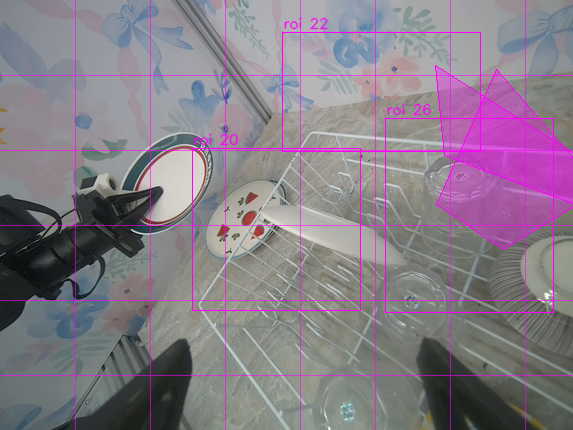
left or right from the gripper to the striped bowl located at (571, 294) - Right
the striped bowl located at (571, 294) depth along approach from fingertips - 8 centimetres
